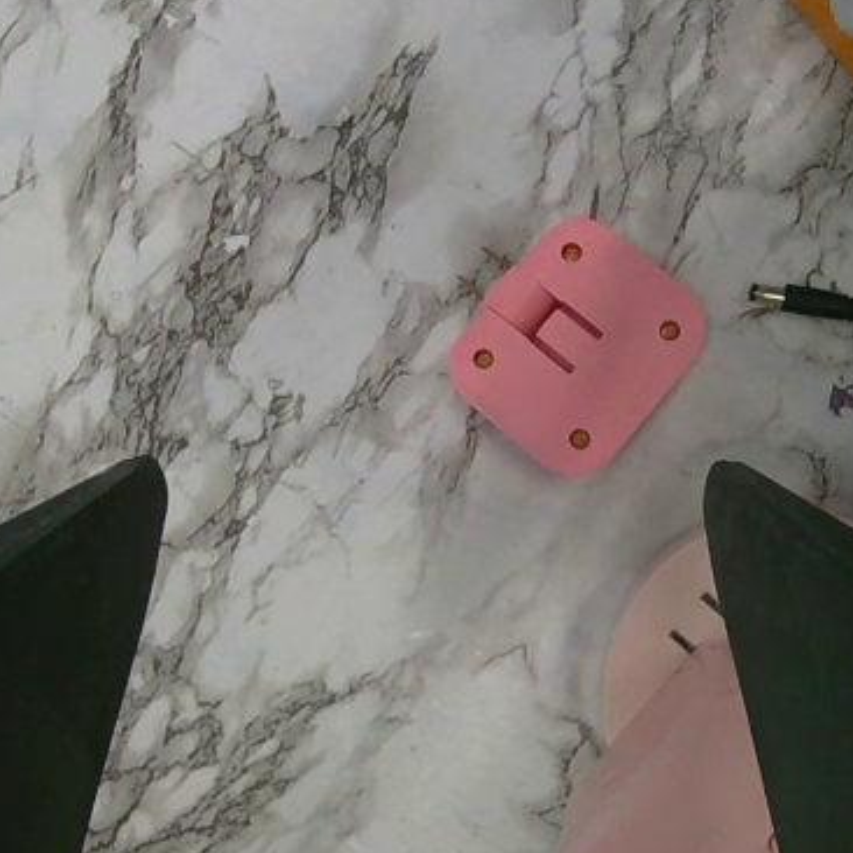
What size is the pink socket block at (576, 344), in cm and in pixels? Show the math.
Actual size ≈ 6.4 cm
Edge pixels: (504, 430), (649, 259)
Size in pixels = √((649 − 504)² + (430 − 259)²) = 224 px
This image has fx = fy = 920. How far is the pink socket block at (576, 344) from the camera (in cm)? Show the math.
Distance = focal length × actual size / size in pixels = 920 × 6.4 / 224 = 26.3 cm
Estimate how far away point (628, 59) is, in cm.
28.9
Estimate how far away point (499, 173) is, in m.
0.292
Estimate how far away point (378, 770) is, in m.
0.275
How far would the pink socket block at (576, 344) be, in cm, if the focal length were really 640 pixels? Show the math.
Distance = focal length × actual size / size in pixels = 640 × 6.4 / 224 = 18.3 cm
